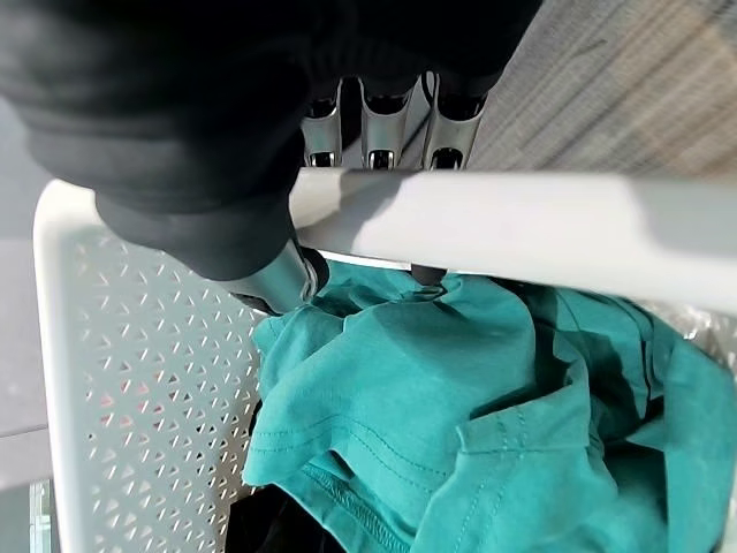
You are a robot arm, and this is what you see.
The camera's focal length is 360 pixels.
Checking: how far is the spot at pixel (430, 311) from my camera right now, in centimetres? Roughly 16.7 centimetres.
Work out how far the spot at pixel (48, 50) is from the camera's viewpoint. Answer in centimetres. About 4.0 centimetres from the camera.
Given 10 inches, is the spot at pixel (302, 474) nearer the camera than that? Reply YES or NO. YES.
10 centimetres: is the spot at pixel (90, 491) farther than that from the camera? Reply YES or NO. YES.
